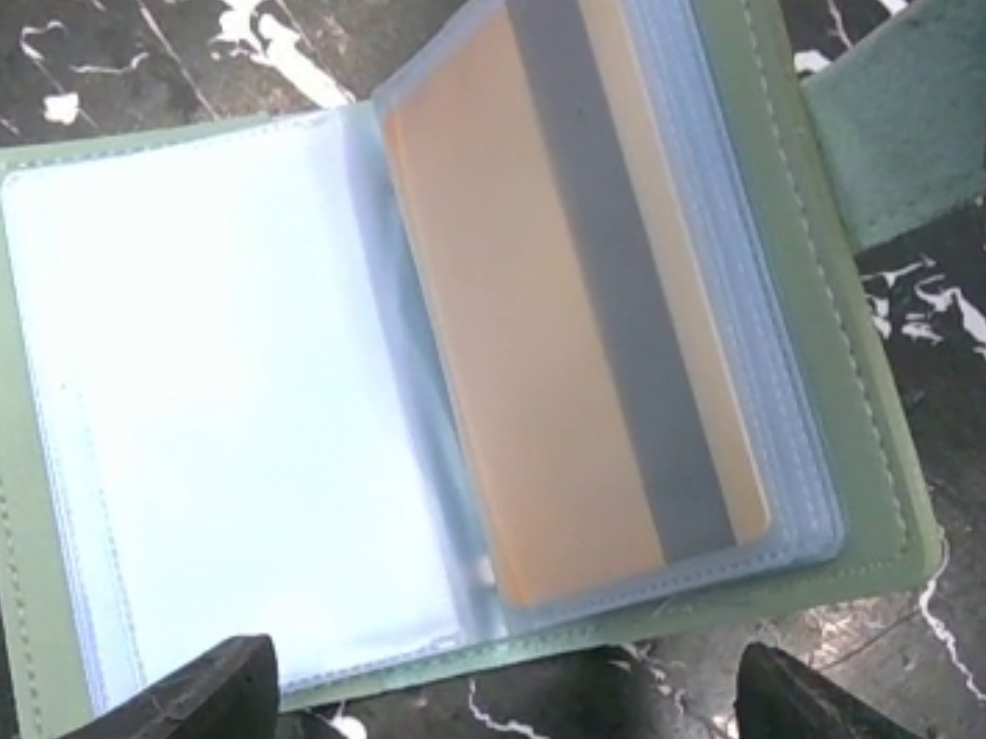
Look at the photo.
[request] Measure the tan-orange credit card at pixel [604, 432] for me, longest side. I need it in millimeters.
[reply] 85 millimeters.
[request] I want to know how far the tan-orange credit card at pixel [604, 432] is from the camera. I need it in millimeters.
[reply] 155 millimeters.
